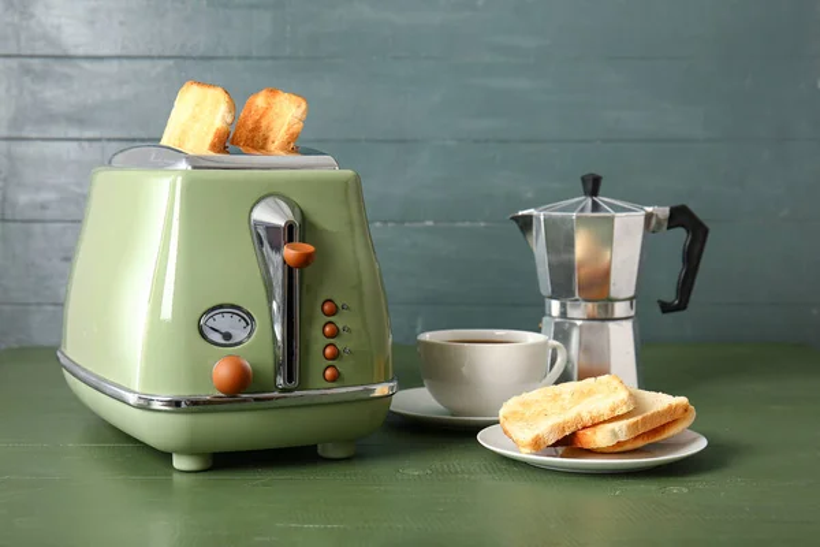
**Question:** What depth does the camera see the white plate at pixel (593, 458) at? Reply in plain English.
**Answer:** The z-distance from the camera to the white plate at pixel (593, 458) is 1.062 meters.

**Question:** For this image, determine the depth of the green toaster. Reply in plain English.
**Answer:** The range from the camera to the green toaster is 1.053 meters.

**Question:** I want to know how far the toaster lever is from the camera. Reply in plain English.
**Answer:** Along the camera's viewing axis, the toaster lever is 1.059 meters out.

**Question:** Any idea how wide the green toaster is? Reply in plain English.
**Answer:** The green toaster measures 0.215 meters across.

**Question:** Determine whether the aluminum coffee maker is narrower than 0.086 meters. Answer yes or no.
**Answer:** No

